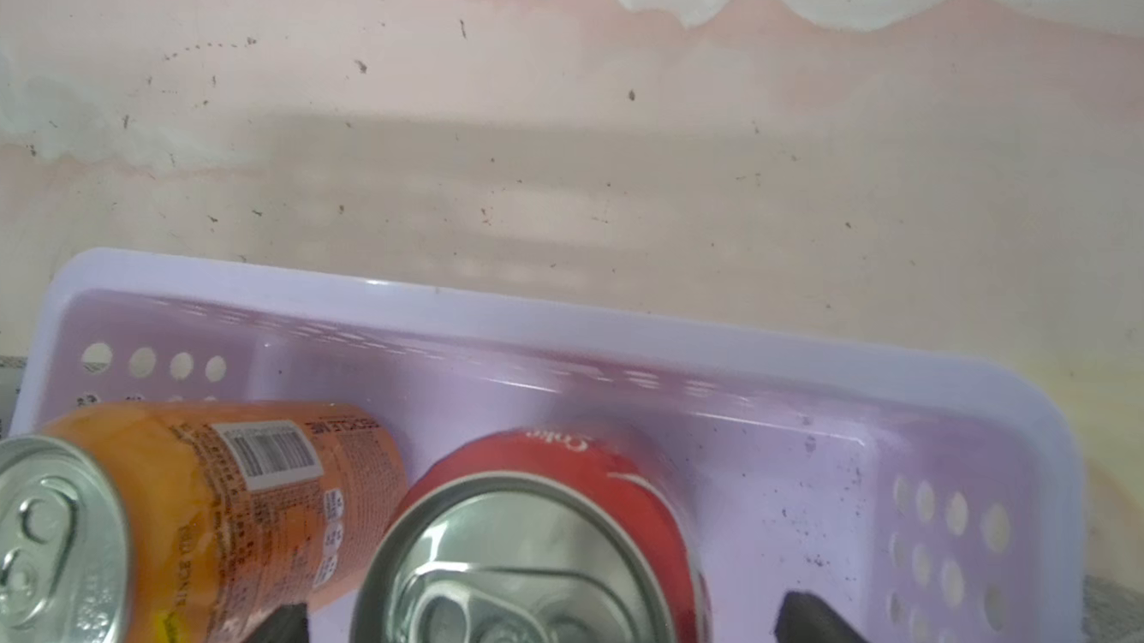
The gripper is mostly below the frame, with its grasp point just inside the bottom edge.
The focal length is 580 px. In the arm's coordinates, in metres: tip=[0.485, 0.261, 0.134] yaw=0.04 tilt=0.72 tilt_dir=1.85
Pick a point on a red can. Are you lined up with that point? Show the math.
Red can: at (528, 640)
Spot straight below the gripper: (544, 631)
Error right in the picture ≈ -0.002 m
Error up in the picture ≈ -0.001 m
Picture right, in the arm's axes = (cos(yaw), sin(yaw)) = (cos(0.04), sin(0.04)) = (0.999, 0.040)
Picture up, in the arm's axes = (-sin(yaw), cos(yaw)) = (-0.040, 0.999)
Move = error right × picture right + error up × picture up = -0.002 × (0.999, 0.040) + (-0.001) × (-0.040, 0.999) = (-0.002, -0.001) m
Goal = tip + move = (0.485, 0.261) + (-0.002, -0.001) = (0.483, 0.260) m
Distance to move = √((-0.002)² + (-0.001)²) = 0.002 m
Lined up (within 0.02 m)? 0.002 < 0.02, so yes
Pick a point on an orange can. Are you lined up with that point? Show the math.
Orange can: at (117, 540)
Spot straight below the gripper: (544, 631)
Error right in the picture ≈ -0.085 m
Error up in the picture ≈ 0.010 m
Picture right, in the arm's axes = (cos(yaw), sin(yaw)) = (cos(0.04), sin(0.04)) = (0.999, 0.040)
Picture up, in the arm's axes = (-sin(yaw), cos(yaw)) = (-0.040, 0.999)
Move = error right × picture right + error up × picture up = -0.085 × (0.999, 0.040) + 0.010 × (-0.040, 0.999) = (-0.085, 0.007) m
Goal = tip + move = (0.485, 0.261) + (-0.085, 0.007) = (0.400, 0.268) m
Distance to move = √((-0.085)² + 0.007²) = 0.085 m
Lined up (within 0.02 m)? 0.085 ≥ 0.02, so no
